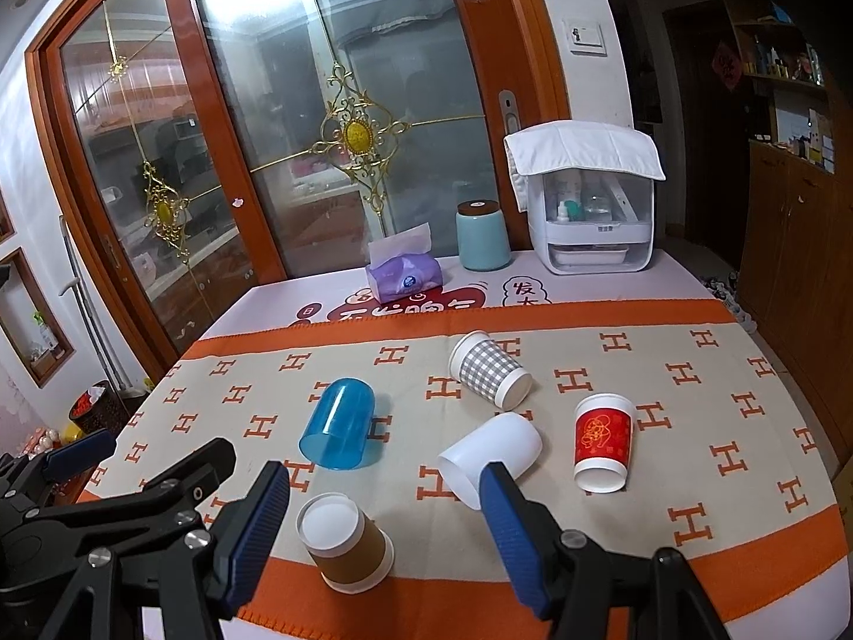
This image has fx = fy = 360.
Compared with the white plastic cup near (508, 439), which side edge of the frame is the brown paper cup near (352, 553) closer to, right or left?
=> Left.
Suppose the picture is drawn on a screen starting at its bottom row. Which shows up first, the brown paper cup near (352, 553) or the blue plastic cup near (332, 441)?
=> The brown paper cup.
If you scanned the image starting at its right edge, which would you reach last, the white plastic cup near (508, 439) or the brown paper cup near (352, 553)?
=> The brown paper cup.
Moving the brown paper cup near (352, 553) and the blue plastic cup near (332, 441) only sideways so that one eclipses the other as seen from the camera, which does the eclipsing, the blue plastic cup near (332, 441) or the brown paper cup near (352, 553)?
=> The brown paper cup.
